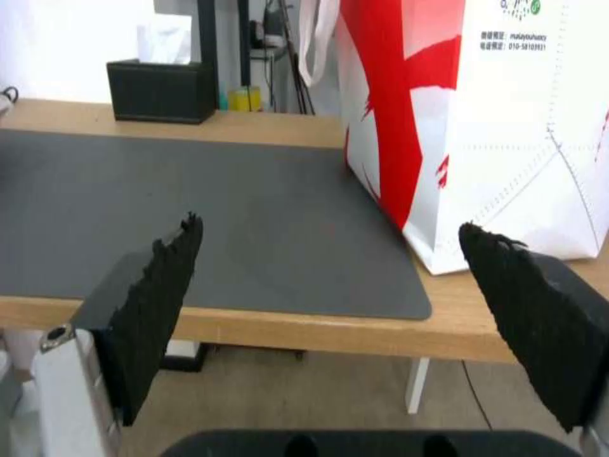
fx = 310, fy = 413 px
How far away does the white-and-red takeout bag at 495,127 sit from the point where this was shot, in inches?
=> roughly 10.5 in
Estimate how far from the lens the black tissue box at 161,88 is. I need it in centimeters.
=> roughly 68.9 cm
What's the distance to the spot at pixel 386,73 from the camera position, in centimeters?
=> roughly 29.7 cm
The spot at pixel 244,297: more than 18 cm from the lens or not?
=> yep
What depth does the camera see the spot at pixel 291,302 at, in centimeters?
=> roughly 26.8 cm
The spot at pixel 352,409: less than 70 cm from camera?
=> nope
